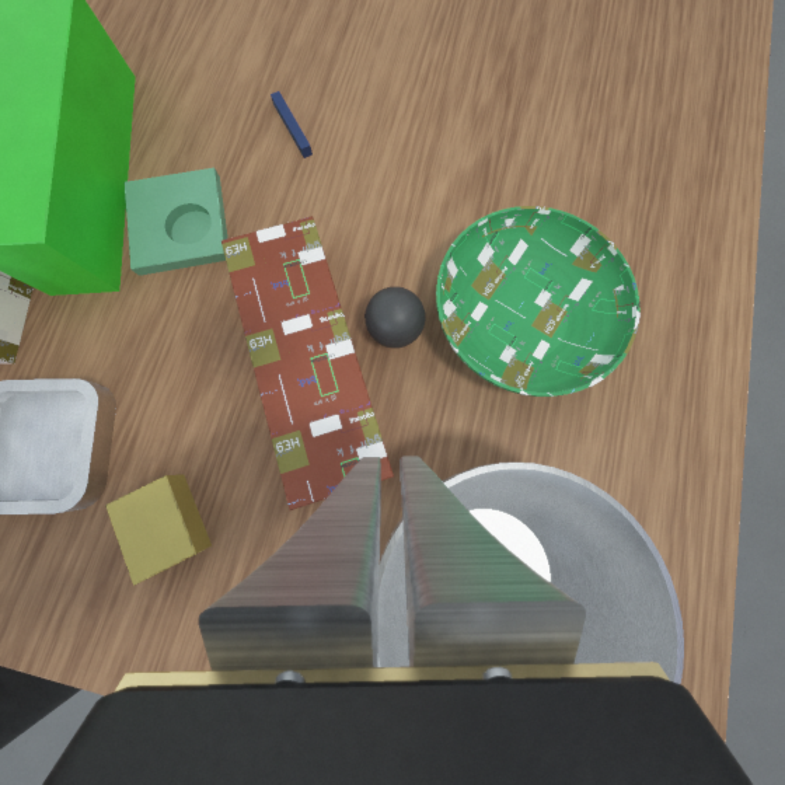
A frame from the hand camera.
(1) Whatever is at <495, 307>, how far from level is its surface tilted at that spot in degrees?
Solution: 0
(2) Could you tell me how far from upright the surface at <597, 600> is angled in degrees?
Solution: 28
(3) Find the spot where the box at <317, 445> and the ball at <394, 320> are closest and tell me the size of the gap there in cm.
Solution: 1.3
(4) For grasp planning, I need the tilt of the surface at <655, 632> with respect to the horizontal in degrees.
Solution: 86
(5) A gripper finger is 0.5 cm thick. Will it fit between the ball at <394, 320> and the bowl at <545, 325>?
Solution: yes
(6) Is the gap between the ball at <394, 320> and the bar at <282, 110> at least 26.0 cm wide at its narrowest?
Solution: no
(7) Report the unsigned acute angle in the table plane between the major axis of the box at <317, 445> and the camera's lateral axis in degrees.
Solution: 72
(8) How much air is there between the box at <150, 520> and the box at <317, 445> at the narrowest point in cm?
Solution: 6.6
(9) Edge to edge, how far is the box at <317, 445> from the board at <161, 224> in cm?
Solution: 1.2
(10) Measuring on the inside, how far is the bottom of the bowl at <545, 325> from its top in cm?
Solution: 3.2
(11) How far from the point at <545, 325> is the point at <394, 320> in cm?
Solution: 12.3
